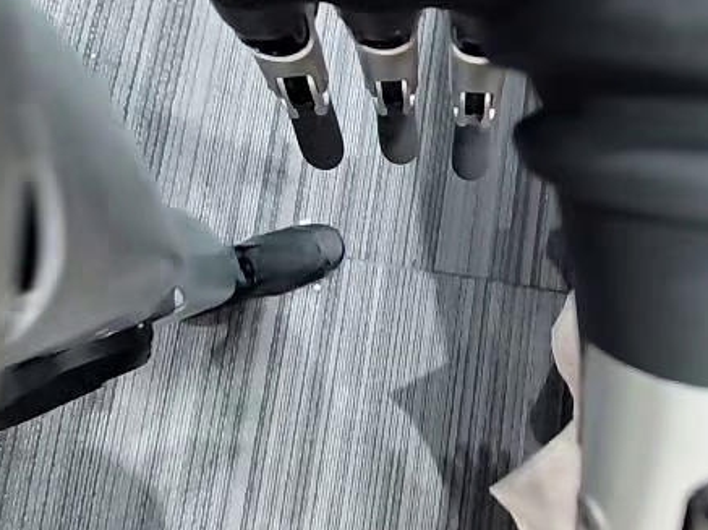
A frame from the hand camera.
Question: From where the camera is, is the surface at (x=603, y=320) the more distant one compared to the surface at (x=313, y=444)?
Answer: No

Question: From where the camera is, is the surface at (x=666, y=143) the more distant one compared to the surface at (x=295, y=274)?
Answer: No

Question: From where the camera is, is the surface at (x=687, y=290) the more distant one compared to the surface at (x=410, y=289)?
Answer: No

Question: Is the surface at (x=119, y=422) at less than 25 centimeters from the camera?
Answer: No

